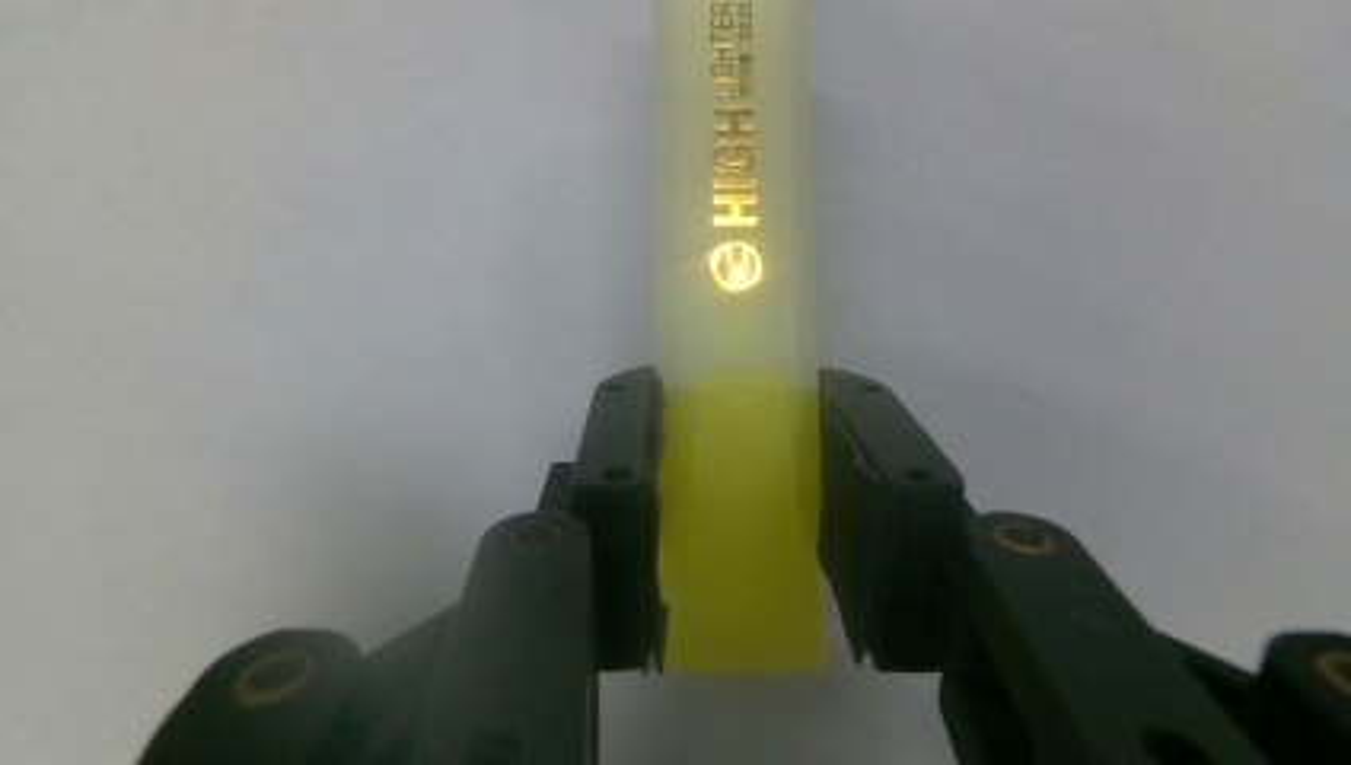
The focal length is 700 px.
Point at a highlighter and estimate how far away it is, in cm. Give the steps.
Pixel: (737, 320)
Endpoints: (659, 337), (815, 334)
Size in the image = √((815 - 659)² + (337 - 334)²) = 156 px
Real size ≈ 1.9 cm
Distance from the camera = focal length · real size / size in the image = 700 · 1.9 / 156 = 8.5 cm
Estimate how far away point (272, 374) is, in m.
0.132
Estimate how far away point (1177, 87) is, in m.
0.142
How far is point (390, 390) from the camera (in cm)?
13.1
